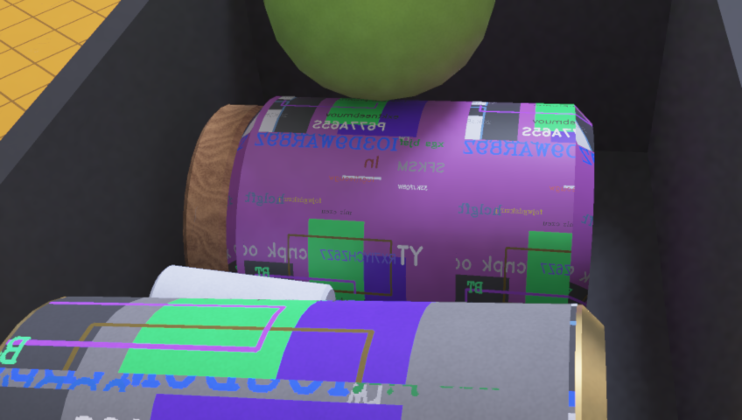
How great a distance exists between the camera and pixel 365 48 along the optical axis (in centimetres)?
25.0

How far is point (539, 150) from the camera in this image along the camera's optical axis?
25.5 centimetres

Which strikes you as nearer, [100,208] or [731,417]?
[731,417]

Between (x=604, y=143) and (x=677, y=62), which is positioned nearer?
(x=677, y=62)

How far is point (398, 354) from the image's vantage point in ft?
0.494

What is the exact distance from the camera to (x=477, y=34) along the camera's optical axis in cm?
26.5

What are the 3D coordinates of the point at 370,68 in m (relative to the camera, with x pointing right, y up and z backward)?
(0.000, 0.043, -0.256)

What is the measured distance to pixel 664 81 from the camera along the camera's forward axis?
347 mm

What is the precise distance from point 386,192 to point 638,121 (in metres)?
0.170

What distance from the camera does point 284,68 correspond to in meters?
0.392

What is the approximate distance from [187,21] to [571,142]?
15.0 centimetres

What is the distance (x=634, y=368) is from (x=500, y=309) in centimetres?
15.4

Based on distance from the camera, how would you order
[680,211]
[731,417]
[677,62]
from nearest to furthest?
1. [731,417]
2. [680,211]
3. [677,62]

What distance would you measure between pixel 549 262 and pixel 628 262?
101mm

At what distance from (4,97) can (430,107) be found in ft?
1.000

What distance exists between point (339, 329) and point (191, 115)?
184 mm

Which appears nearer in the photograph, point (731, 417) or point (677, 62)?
point (731, 417)

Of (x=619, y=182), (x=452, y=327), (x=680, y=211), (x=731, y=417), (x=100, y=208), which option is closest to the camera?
(x=452, y=327)

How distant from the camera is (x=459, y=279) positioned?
254mm

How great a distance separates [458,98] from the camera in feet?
1.267

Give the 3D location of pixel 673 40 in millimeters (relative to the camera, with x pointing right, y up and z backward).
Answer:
(118, 66, -329)

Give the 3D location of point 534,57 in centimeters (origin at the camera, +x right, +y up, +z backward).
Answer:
(7.1, 6.6, -36.6)

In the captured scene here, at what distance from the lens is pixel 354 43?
249 mm
